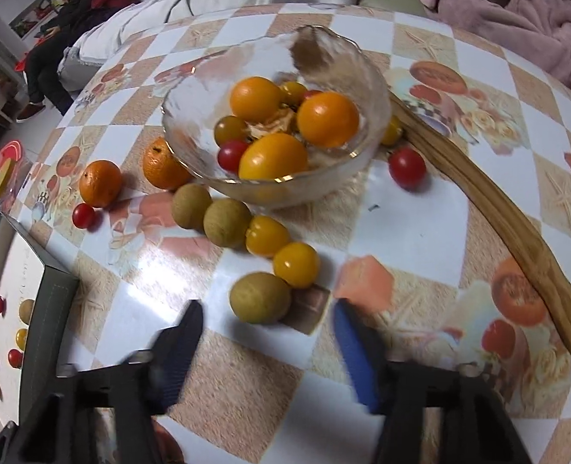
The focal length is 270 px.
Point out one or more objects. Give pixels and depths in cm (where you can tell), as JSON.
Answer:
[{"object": "green-brown longan", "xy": [260, 297], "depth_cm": 11.2}, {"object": "red tomato", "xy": [83, 215], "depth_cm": 16.5}, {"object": "long wooden stick", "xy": [532, 245]}]

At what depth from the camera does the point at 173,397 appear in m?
0.069

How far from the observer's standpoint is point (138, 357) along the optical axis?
0.233 feet

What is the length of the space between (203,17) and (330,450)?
469mm

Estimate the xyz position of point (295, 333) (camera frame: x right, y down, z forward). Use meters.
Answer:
(0.005, 0.050, 0.125)

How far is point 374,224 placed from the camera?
138mm

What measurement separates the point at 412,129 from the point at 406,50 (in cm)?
11.3

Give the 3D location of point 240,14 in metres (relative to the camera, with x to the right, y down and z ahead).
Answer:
(-0.051, -0.278, 0.248)

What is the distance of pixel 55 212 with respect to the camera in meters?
0.199

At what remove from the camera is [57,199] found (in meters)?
0.205

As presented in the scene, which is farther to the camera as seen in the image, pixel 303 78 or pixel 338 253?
pixel 303 78

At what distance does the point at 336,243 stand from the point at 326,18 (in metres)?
0.247

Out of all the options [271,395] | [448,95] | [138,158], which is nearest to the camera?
[271,395]

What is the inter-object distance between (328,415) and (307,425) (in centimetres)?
1.2

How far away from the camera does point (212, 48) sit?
0.778 ft

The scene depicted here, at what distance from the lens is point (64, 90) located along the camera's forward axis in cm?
117.6

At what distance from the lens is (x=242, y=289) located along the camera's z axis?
115mm

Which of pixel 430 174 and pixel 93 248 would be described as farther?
pixel 93 248
